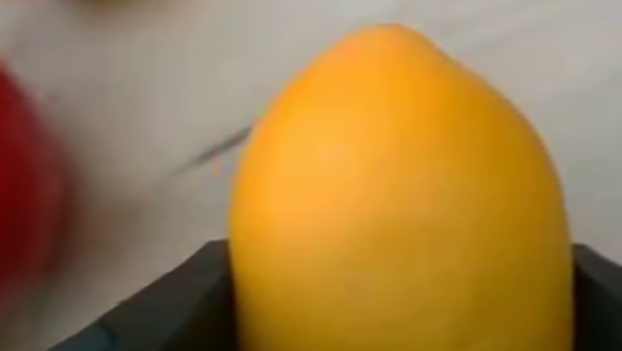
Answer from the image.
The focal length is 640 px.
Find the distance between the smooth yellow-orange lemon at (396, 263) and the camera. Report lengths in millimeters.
88 mm
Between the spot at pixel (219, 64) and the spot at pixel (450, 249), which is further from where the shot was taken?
the spot at pixel (219, 64)
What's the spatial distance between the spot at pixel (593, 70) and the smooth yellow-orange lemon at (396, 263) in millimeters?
90 mm
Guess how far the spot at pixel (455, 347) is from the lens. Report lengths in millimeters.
87 mm
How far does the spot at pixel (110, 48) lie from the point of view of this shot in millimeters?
167 mm
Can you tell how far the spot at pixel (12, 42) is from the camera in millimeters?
172 mm
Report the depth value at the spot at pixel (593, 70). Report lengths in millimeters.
150 mm
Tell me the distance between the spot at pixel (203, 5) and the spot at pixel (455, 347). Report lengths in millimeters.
112 mm
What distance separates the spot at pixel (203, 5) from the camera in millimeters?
163 mm
